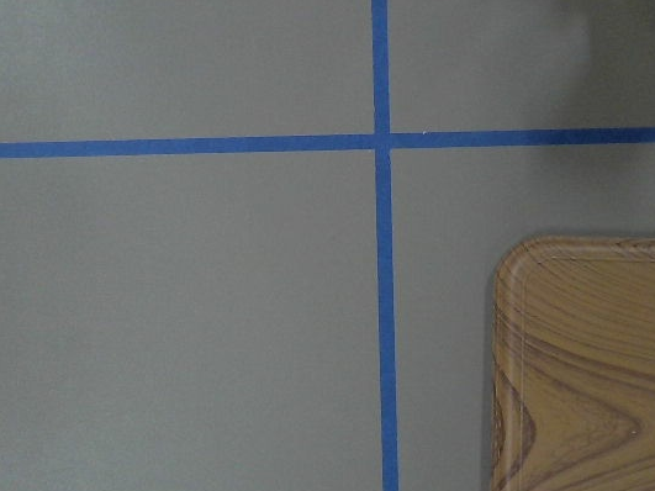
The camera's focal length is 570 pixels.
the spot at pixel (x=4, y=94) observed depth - 0.381 meters
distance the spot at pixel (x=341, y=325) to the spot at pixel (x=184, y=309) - 0.104 meters
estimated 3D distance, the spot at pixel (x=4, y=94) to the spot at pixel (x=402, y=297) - 0.300 meters
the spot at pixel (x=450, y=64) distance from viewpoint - 0.378 meters
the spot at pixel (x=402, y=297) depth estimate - 0.375 meters
